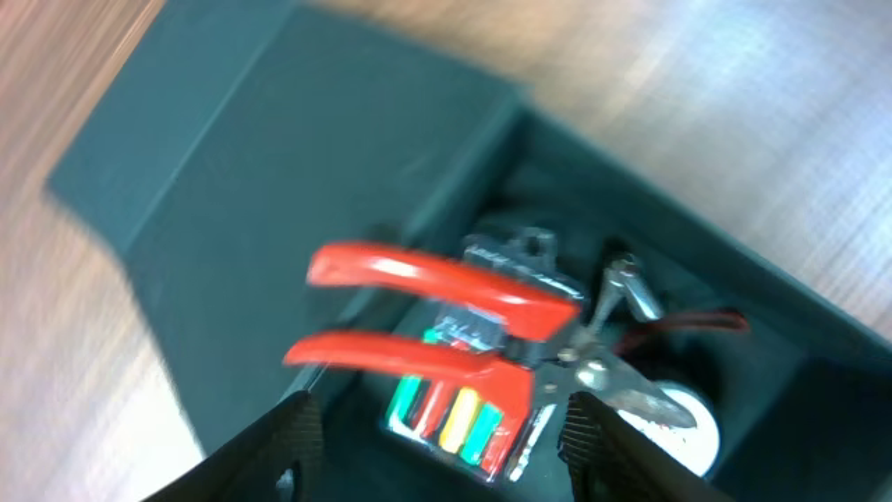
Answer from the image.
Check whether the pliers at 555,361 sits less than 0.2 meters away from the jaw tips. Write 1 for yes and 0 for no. 1
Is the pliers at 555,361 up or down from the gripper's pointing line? down
